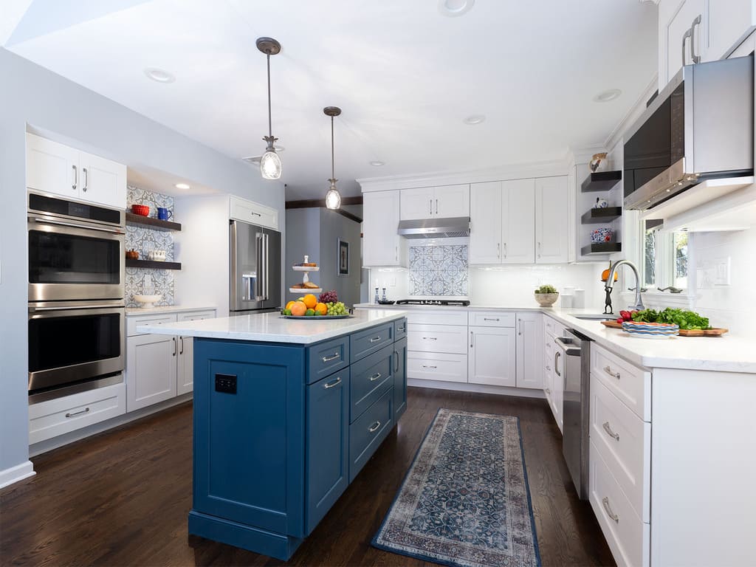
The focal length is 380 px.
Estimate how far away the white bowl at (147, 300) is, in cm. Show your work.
Opposite edges: (133, 298), (161, 298)
True size ≈ 27.6 cm
Size in pixels = 161 - 133 = 28 px
Depth = focal length * true size / size in pixels = 380 * 27.6 / 28 = 374.6 cm
